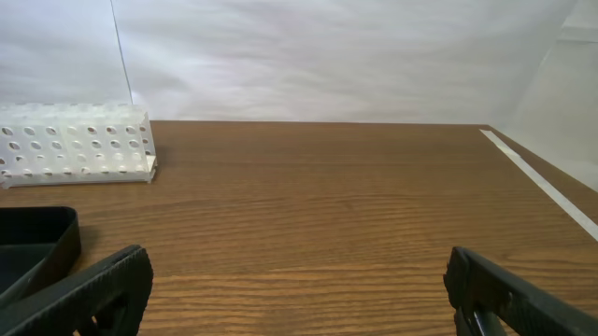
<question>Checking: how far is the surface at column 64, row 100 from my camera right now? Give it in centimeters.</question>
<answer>Around 56 centimeters.</answer>
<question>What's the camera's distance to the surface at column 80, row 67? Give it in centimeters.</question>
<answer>Roughly 53 centimeters.</answer>
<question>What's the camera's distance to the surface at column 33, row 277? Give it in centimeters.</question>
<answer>Somewhere near 23 centimeters.</answer>
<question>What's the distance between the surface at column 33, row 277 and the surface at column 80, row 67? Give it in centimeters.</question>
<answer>43 centimeters or so.</answer>
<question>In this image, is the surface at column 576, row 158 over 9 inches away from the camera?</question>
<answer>Yes</answer>
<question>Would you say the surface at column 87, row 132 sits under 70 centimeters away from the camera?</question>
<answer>Yes</answer>
